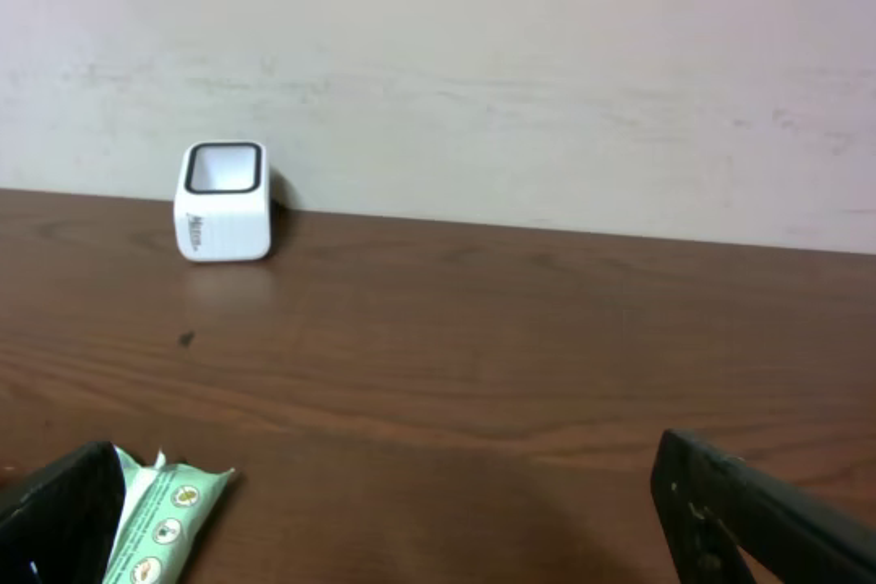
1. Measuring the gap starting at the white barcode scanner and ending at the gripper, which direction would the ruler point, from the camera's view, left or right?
right
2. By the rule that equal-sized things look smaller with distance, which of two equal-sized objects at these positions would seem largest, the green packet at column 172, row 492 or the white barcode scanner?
the green packet
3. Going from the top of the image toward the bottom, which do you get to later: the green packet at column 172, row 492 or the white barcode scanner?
the green packet
